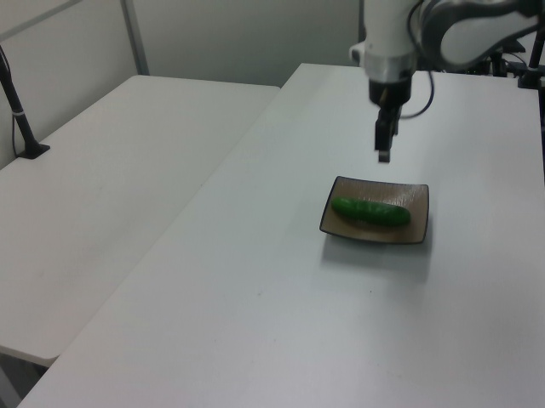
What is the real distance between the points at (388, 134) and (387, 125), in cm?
1.8
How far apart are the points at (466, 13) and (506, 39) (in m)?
0.075
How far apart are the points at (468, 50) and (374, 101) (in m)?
0.217
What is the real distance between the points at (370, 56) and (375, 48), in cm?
1.8
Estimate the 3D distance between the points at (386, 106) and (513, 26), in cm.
24.7
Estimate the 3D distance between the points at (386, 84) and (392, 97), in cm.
3.0
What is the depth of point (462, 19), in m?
0.716
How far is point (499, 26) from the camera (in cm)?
72.2
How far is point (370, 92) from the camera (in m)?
0.928
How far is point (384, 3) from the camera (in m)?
0.789
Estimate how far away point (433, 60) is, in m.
0.770
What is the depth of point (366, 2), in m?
0.813
